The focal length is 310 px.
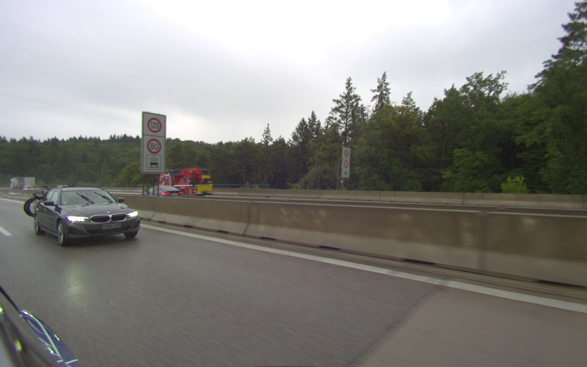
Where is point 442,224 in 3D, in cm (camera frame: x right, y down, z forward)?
(281, 75, 558)

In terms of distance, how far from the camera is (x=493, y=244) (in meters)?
5.08

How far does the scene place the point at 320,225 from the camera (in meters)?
7.29

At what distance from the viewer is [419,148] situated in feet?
182

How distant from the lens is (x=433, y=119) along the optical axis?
172 feet

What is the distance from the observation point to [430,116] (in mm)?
61897

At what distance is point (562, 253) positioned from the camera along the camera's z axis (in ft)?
14.8

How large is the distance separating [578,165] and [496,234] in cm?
3994

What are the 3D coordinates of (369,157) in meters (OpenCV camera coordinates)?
(13.45, -4.13, 51.13)

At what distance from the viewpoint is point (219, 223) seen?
9952mm

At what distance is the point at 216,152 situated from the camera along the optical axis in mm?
72530

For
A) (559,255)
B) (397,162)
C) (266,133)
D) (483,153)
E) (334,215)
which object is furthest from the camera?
(266,133)

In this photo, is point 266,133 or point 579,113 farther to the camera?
point 266,133

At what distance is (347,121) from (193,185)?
113 feet

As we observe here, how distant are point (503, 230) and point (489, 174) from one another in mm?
51875

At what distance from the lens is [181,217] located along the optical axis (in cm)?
1145

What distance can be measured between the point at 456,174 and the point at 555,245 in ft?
181

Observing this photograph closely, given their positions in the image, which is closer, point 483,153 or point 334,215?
point 334,215

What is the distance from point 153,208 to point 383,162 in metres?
45.6

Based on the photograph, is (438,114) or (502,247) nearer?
(502,247)

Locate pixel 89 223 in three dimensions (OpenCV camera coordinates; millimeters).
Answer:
(-6372, 1283, 9731)

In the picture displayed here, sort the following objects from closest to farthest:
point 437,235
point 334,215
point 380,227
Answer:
point 437,235, point 380,227, point 334,215

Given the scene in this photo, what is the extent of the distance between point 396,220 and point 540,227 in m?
2.25
